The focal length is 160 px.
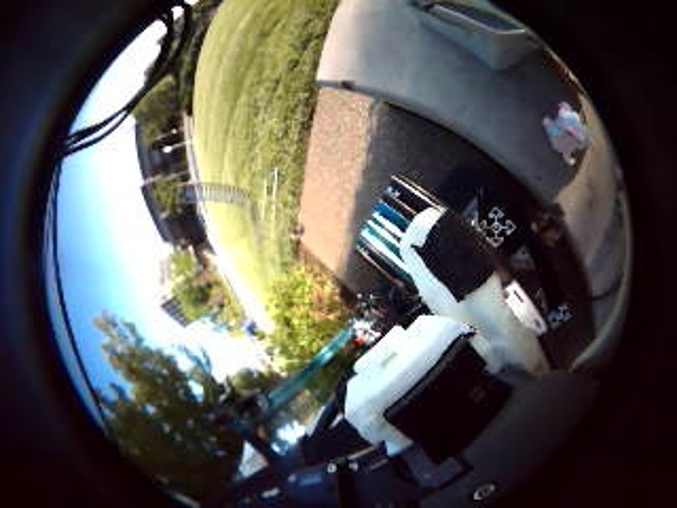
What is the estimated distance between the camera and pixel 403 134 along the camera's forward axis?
0.72 m

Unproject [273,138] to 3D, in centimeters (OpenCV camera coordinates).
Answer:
(-69.2, -121.2, 144.4)

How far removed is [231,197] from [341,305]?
5.805 feet

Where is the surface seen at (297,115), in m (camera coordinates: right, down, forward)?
(-0.353, -1.174, 1.106)

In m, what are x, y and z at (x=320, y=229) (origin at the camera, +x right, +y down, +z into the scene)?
(-0.178, -0.214, 1.624)

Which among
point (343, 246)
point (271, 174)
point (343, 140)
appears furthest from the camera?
point (271, 174)

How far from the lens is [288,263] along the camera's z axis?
255.2 centimetres

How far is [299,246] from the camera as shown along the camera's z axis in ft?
6.86

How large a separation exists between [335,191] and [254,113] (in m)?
1.62

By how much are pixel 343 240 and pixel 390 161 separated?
79.1 cm

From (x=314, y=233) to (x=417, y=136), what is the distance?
52.42 inches

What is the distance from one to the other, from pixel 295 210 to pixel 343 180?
81.1 cm

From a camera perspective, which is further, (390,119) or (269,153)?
(269,153)

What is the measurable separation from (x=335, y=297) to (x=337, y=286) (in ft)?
0.44

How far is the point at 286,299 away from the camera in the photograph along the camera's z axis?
5.850ft

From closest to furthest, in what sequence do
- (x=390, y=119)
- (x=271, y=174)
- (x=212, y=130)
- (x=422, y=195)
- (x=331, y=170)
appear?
(x=422, y=195) < (x=390, y=119) < (x=331, y=170) < (x=271, y=174) < (x=212, y=130)

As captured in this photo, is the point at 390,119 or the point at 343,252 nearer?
the point at 390,119

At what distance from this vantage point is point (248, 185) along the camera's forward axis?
2407mm

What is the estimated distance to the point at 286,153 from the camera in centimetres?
142.3

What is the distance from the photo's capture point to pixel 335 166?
1.14 metres

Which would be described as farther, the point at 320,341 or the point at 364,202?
the point at 320,341

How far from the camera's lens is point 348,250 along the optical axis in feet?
4.91

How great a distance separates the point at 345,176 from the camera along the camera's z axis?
1122mm
